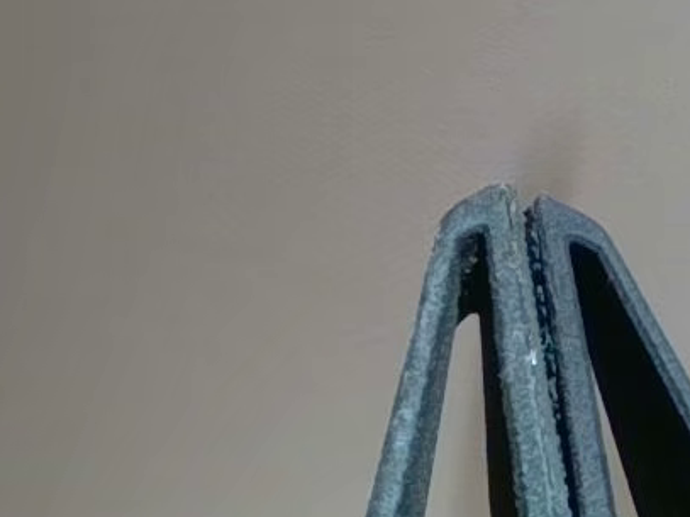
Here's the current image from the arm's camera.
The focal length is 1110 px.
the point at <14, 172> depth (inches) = 19
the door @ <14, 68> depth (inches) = 18
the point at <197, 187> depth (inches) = 20
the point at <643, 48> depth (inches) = 18
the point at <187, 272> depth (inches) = 21
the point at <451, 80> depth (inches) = 18
